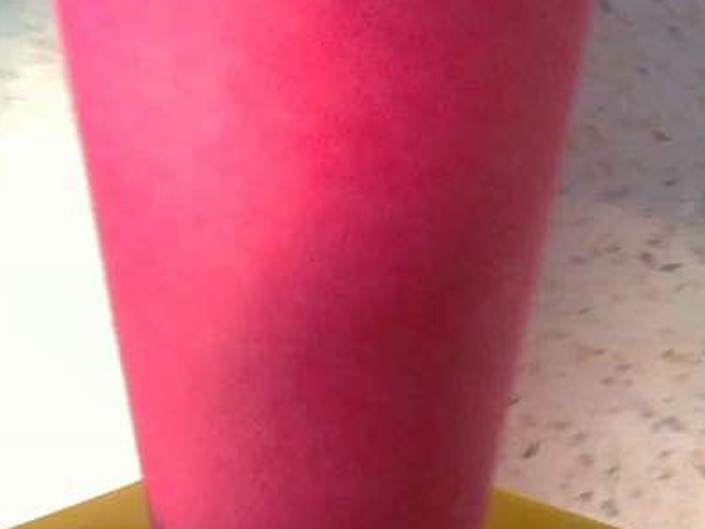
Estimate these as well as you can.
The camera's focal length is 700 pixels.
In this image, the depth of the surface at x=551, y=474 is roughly 6.0 in.
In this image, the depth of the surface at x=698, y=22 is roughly 5.0 in.
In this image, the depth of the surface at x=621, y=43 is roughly 5.2 in.
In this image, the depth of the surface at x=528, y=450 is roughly 6.0 in.
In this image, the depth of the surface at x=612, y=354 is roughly 5.6 in.
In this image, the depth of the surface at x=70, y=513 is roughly 2.8 in.
